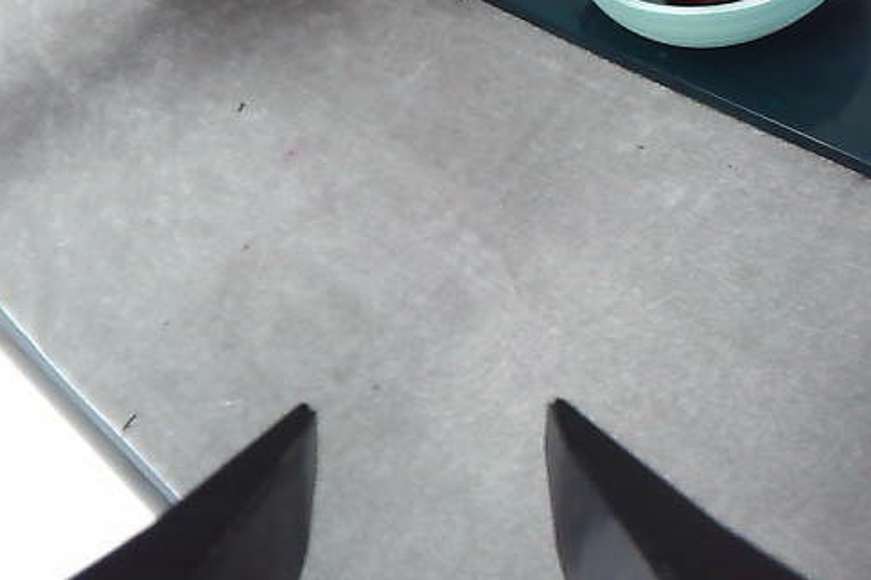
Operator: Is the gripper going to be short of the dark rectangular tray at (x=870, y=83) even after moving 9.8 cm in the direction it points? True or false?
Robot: true
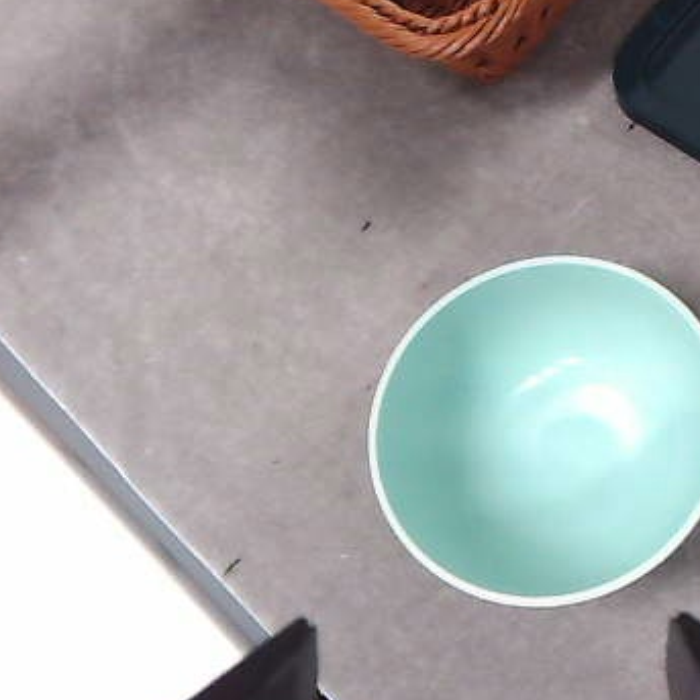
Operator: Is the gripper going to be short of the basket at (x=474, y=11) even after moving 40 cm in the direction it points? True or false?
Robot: false
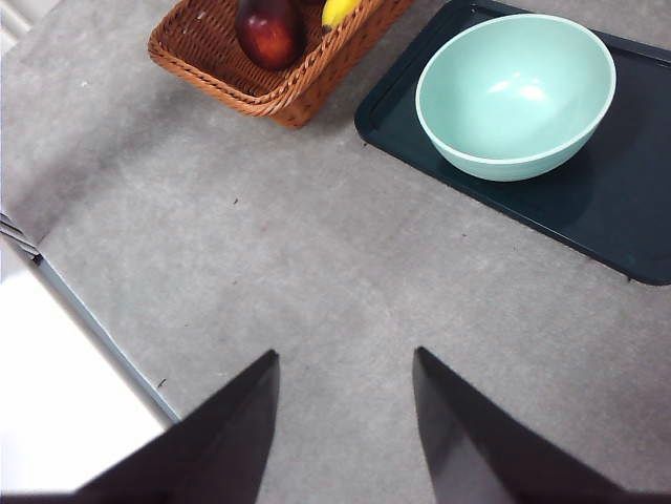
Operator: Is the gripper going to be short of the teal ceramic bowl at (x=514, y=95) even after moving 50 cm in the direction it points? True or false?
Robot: false
